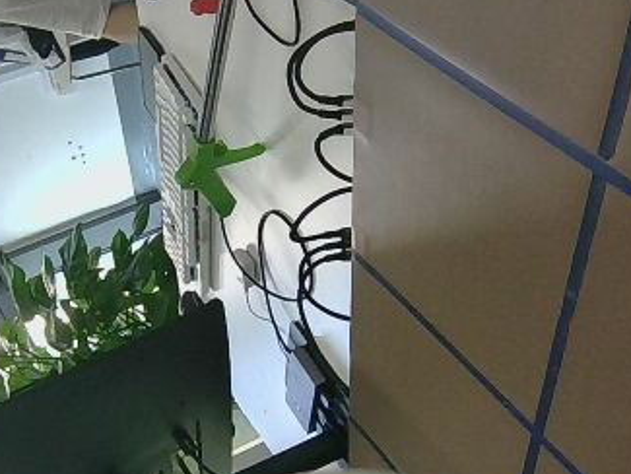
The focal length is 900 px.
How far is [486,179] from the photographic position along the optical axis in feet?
2.01

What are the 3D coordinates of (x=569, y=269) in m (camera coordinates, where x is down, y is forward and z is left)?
(0.020, 0.573, -0.156)

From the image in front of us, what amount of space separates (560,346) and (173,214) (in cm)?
91.8

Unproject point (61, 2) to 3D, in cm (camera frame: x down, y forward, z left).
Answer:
(-41.3, 155.4, 44.7)

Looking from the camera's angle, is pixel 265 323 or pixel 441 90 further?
pixel 265 323

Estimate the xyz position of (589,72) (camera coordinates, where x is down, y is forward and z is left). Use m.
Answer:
(-0.087, 0.495, -0.145)

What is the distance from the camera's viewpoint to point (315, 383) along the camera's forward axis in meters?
1.17

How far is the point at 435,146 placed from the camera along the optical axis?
64.6cm

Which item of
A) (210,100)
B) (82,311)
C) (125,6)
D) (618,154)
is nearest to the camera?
(618,154)

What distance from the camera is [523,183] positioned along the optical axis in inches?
22.77

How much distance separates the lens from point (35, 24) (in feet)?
5.20

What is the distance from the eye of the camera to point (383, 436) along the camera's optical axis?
3.063ft

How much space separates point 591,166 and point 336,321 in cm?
55.3

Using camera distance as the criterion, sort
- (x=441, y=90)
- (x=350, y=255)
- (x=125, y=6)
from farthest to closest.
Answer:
1. (x=125, y=6)
2. (x=350, y=255)
3. (x=441, y=90)

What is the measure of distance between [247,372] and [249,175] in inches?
17.15

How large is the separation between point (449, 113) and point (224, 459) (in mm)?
718

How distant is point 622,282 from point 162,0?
0.83 metres

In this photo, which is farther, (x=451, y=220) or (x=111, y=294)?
(x=111, y=294)

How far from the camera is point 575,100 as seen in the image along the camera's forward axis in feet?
1.68

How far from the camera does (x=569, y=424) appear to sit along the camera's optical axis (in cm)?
63.8

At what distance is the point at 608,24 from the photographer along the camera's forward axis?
1.549 feet

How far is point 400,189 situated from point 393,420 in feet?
0.95

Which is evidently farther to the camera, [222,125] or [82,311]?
[82,311]
